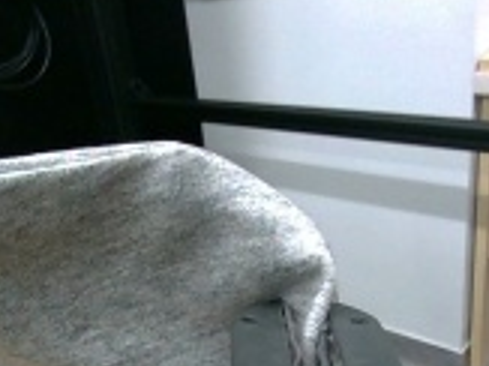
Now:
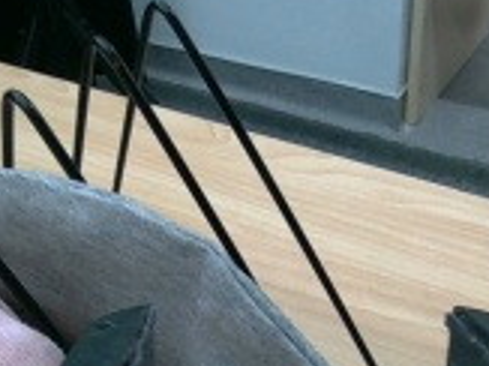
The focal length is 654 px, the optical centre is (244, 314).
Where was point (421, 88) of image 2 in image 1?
[484, 345]
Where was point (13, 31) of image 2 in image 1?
hidden
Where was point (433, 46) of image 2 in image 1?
out of view
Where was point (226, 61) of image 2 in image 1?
hidden
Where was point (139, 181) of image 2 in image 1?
out of view
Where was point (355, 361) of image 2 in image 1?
out of view
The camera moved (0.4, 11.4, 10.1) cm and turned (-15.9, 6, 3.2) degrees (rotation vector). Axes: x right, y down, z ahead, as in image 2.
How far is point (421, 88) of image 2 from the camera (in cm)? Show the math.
Match in image 1: (484, 345)
Lens distortion: small
Without the rotation = (484, 345) rotated by (15.9, -6, -3.2) degrees = (410, 151)
Parallax in y = 151 - 88 = 63 px
Pixels from centre = 151 - 314 = -163 px
Depth = (focal length * move down - pixels from centre * move ahead) / parallax = (654 * 11.4 - (-163) * 10.1) / 63 = (7455.6 - (-1646.3)) / 63 = 9101.9 / 63 = 144.5 cm
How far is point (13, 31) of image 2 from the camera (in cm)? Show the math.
Match in image 1: hidden, so can't triangulate
Depth ~ 147.4 cm
